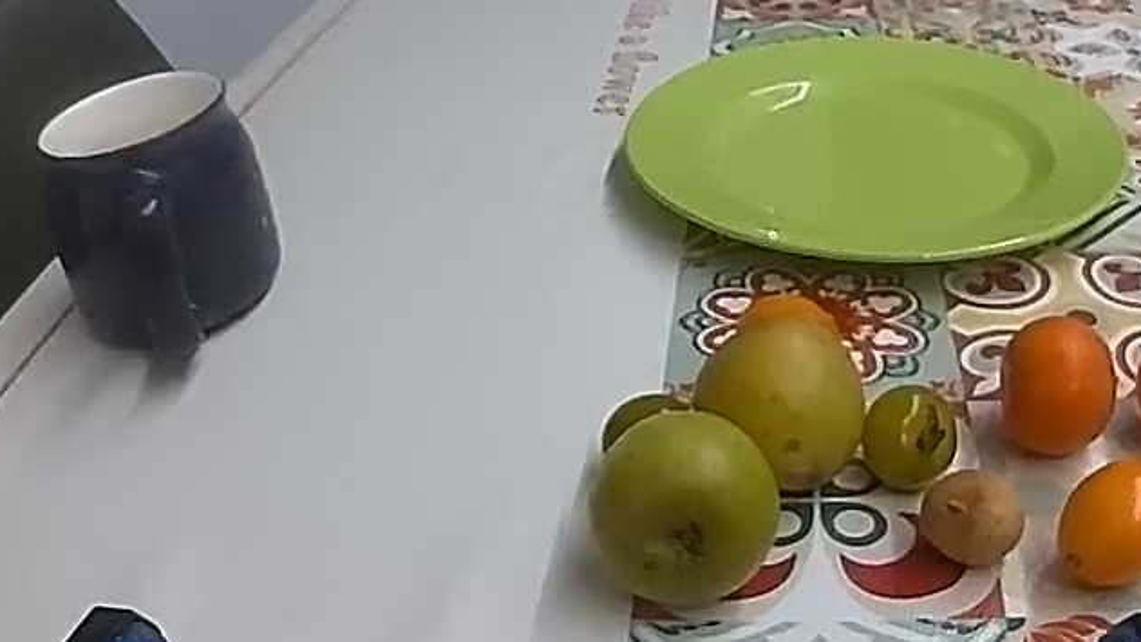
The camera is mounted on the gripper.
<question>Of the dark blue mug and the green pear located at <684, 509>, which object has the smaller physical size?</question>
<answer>The green pear.</answer>
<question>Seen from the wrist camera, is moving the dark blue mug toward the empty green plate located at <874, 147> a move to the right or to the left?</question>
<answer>Right.</answer>
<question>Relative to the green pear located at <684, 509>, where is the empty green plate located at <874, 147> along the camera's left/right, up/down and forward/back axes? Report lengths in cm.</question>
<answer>9.7 cm right, 12.1 cm up, 22.7 cm forward.</answer>
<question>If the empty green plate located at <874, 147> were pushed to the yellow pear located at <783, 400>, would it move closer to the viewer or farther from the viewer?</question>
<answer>Closer.</answer>
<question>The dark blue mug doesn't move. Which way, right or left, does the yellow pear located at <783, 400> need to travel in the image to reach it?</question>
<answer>Left.</answer>
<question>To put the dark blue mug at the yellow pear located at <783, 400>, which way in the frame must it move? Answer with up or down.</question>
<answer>Down.</answer>
